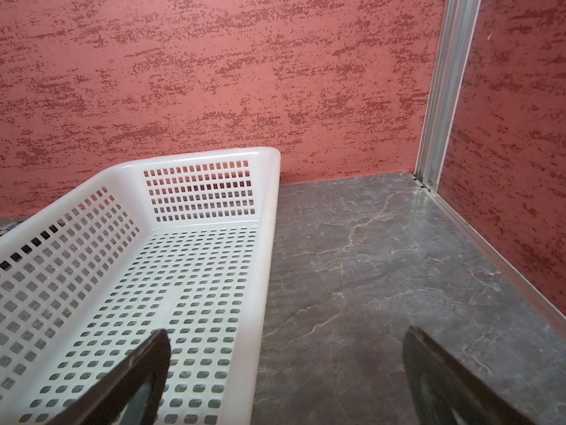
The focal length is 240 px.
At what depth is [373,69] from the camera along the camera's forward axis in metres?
0.392

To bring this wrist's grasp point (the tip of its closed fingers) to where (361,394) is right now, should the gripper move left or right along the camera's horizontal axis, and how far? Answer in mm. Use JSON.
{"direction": "right", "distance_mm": 59}

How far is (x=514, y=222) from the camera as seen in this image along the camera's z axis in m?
0.313

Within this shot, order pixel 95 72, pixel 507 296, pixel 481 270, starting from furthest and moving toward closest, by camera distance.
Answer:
pixel 95 72, pixel 481 270, pixel 507 296

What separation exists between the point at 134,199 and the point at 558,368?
0.494 metres

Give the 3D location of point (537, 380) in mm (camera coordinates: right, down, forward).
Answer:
(187, 115, 177)

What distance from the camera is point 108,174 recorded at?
1.110 ft

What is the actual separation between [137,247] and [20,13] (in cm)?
36.6

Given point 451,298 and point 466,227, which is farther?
point 466,227

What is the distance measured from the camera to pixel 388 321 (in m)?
0.222

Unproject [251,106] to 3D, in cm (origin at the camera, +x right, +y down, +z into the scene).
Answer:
(-5.6, -17.6, 41.8)

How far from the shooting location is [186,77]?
0.393 meters

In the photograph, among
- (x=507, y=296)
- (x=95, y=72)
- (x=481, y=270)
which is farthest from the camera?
(x=95, y=72)

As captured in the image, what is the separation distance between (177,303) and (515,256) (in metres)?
0.433

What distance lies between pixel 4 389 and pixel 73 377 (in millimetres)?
45

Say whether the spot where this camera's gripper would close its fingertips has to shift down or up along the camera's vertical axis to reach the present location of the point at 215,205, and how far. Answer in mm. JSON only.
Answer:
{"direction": "up", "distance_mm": 60}

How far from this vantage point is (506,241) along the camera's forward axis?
12.90 inches

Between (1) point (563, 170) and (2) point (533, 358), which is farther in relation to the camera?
(1) point (563, 170)

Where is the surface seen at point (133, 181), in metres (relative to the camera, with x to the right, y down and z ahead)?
(-0.228, -0.045, 0.364)

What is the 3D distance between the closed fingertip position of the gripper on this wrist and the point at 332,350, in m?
0.135

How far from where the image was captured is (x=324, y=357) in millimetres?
204

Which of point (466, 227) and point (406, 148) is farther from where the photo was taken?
point (406, 148)

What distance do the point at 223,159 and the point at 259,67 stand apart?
0.163 meters

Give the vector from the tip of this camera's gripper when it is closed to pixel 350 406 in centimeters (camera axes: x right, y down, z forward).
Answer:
(5.0, 8.3, 8.1)

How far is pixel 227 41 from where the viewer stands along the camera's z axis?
367mm

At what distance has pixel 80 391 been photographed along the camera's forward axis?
0.696 feet

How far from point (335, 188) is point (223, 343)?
0.296m
